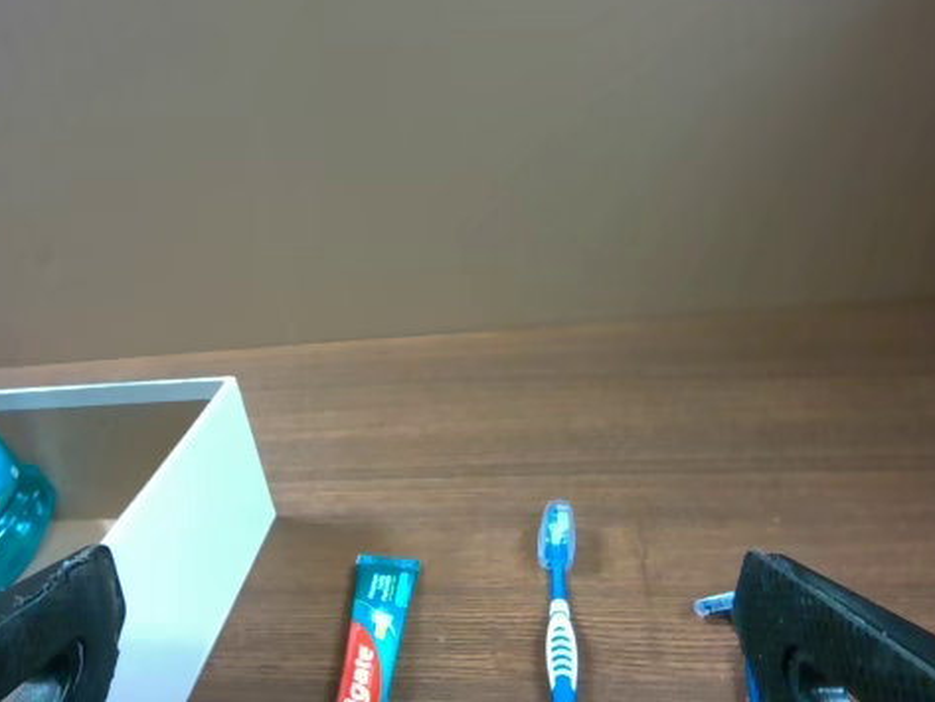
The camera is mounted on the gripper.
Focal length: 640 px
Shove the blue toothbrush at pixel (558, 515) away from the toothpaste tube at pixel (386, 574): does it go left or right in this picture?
right

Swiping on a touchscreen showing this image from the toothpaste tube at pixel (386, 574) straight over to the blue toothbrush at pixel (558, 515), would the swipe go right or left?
right

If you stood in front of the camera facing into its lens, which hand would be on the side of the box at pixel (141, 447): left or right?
right

